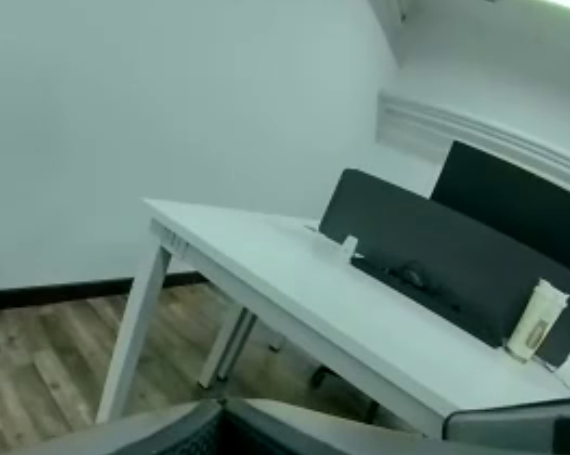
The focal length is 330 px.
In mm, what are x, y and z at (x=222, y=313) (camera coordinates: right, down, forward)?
(-369, 519, 1901)

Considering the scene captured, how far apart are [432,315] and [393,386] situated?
0.39 metres

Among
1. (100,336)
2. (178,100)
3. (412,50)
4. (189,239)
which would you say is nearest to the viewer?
(189,239)

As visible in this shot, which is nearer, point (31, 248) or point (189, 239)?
point (189, 239)

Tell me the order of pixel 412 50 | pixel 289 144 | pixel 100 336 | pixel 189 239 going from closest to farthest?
pixel 189 239, pixel 100 336, pixel 289 144, pixel 412 50

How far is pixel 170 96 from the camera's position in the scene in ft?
4.49

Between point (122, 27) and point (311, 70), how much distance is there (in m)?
1.41

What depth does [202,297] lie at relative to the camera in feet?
6.46

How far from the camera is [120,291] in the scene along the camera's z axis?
5.128 feet

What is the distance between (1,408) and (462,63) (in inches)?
171.50

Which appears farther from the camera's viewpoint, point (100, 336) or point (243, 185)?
point (243, 185)

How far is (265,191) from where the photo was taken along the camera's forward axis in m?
2.29

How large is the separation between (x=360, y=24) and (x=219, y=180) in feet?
6.09

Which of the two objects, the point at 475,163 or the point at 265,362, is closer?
the point at 475,163

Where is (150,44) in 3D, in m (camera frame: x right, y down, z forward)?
(-0.526, -0.774, 1.185)

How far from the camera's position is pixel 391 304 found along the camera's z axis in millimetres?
716

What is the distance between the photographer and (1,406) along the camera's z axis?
681 mm

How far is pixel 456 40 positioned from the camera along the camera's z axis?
3.21m

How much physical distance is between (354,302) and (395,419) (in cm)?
136.4

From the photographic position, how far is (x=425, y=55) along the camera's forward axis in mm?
3373

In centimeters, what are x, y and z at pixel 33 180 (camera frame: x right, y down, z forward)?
(-92.8, -19.0, 99.2)

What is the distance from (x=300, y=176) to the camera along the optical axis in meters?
2.62

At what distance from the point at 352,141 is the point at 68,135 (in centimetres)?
265.7
